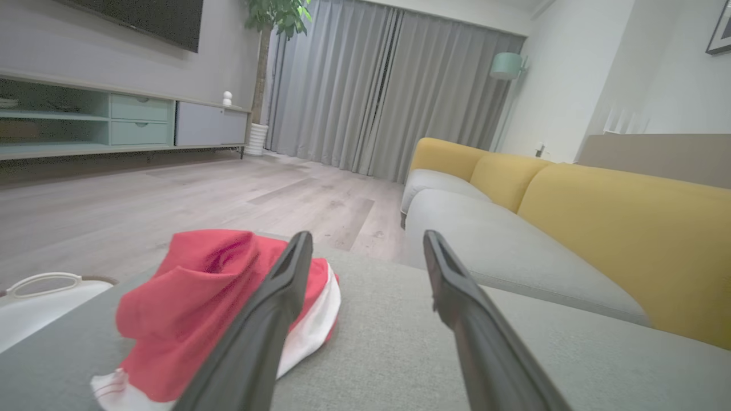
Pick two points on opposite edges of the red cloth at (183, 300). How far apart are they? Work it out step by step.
Physical size ≈ 12.5 cm
Edges: (129, 377), (234, 230)
Size in the image = sqrt((234 - 129)^2 + (377 - 230)^2) = 181 px
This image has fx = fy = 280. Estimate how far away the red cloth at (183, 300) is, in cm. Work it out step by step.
Depth = focal length * physical size / size in the image = 280 * 12.5 / 181 = 19.3 cm
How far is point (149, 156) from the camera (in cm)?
201.1
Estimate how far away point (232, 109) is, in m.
2.480
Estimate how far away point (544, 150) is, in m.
2.138
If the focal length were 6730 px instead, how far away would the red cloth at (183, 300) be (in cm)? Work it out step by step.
Depth = focal length * physical size / size in the image = 6730 * 12.5 / 181 = 464.8 cm
